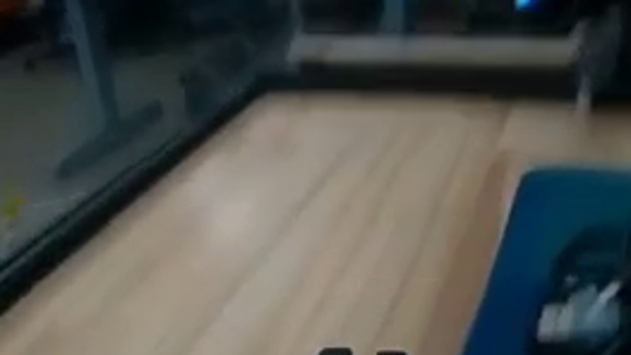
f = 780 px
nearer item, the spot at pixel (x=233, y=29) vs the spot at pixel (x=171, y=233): the spot at pixel (x=171, y=233)
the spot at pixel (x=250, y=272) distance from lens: 48.2 centimetres
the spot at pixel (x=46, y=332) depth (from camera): 43.7 centimetres
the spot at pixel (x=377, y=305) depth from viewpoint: 43.6 centimetres
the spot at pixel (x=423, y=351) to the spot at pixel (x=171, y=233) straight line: 22.0 centimetres
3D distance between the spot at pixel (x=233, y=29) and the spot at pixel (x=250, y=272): 360.3 centimetres
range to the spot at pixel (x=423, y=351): 39.5 centimetres
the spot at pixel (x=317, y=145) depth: 66.7 centimetres
